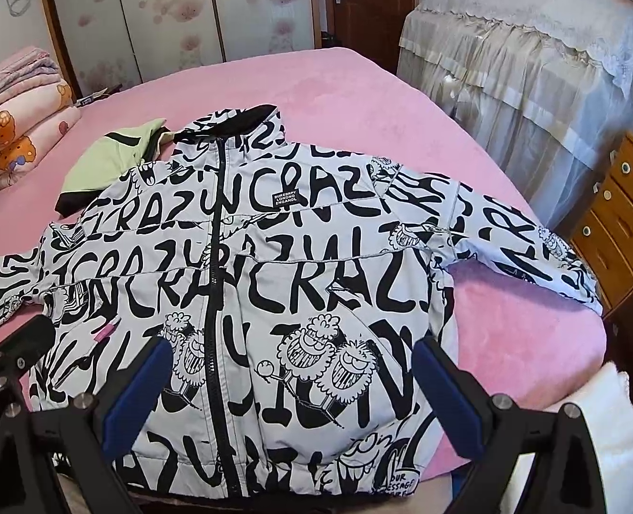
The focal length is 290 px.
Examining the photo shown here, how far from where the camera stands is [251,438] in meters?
0.24

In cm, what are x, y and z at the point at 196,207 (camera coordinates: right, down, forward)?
(-20.9, -8.7, 47.3)

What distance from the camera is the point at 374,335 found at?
29.8cm

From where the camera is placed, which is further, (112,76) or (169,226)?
(112,76)

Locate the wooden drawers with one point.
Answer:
[625, 212]

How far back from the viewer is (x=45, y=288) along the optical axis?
331 millimetres

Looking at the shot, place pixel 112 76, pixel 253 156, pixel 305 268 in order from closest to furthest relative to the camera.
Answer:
pixel 305 268 < pixel 253 156 < pixel 112 76

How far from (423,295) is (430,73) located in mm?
1499

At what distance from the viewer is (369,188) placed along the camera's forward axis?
18.22 inches

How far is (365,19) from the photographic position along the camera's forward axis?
2067 mm

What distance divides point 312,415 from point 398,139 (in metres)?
0.56

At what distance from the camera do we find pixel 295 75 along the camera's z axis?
967 millimetres

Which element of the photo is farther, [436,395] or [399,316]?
[399,316]

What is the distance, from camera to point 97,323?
318 millimetres

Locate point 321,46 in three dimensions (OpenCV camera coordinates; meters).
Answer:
(0.078, -1.617, 1.821)

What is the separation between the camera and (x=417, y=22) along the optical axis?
1294 mm

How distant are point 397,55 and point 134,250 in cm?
305.6

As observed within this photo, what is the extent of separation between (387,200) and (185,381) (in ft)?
1.23
